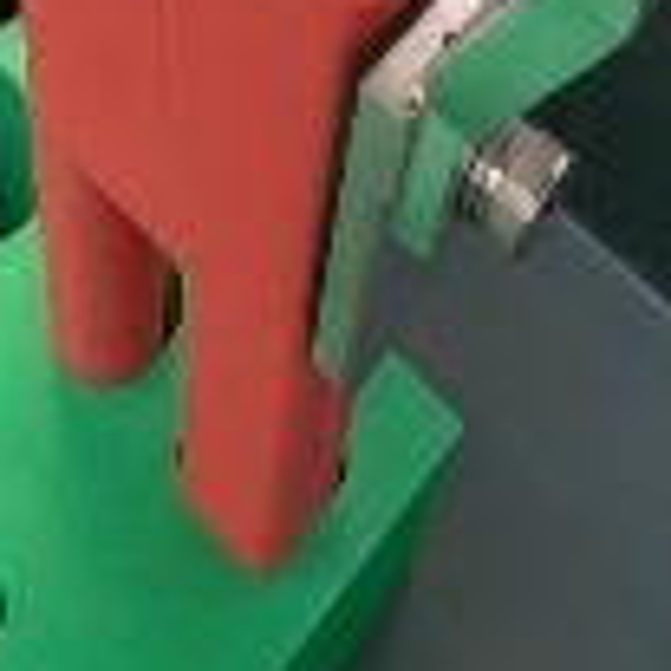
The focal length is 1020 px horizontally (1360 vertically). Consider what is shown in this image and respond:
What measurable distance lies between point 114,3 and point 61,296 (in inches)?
2.48

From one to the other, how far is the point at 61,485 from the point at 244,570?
0.036 metres

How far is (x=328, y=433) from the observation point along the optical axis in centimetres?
16.4

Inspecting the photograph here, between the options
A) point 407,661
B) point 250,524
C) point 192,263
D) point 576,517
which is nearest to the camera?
point 192,263

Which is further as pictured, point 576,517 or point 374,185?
point 576,517

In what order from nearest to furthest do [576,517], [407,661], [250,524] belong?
1. [250,524]
2. [407,661]
3. [576,517]

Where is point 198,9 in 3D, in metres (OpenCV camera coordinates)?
(-0.016, -0.029, 0.119)

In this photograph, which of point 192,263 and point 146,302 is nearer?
point 192,263

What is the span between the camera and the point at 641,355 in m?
0.281

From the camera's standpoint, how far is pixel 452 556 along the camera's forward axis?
0.248m

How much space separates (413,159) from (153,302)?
8.6cm

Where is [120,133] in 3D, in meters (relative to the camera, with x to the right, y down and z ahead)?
(-0.030, -0.022, 0.142)

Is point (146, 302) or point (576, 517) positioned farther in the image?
point (576, 517)

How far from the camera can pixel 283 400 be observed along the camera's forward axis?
0.148 metres

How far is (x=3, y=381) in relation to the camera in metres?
0.193

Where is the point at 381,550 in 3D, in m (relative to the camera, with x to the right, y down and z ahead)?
(0.008, 0.030, 0.197)

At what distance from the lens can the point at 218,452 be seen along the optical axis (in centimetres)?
16.8

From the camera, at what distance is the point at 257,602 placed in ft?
0.597

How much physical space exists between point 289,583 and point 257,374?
0.153 feet

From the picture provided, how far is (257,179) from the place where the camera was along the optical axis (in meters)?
0.127

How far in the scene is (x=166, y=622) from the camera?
0.177 metres

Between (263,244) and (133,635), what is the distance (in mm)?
70

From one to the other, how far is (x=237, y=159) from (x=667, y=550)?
0.166 metres
